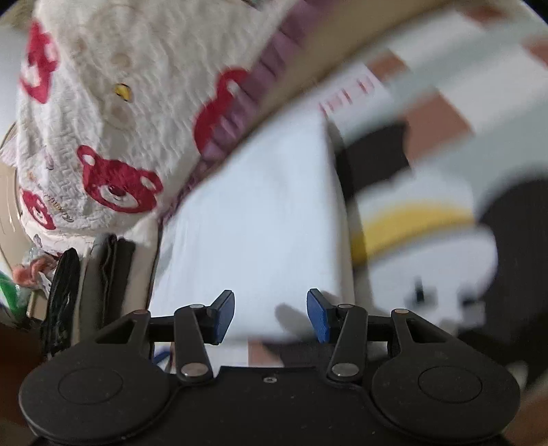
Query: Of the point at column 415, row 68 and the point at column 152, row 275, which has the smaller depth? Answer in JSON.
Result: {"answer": "point at column 415, row 68"}
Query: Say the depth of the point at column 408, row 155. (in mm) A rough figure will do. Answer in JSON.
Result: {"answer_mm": 187}
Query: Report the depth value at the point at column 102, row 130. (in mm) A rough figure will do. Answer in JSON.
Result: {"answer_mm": 394}
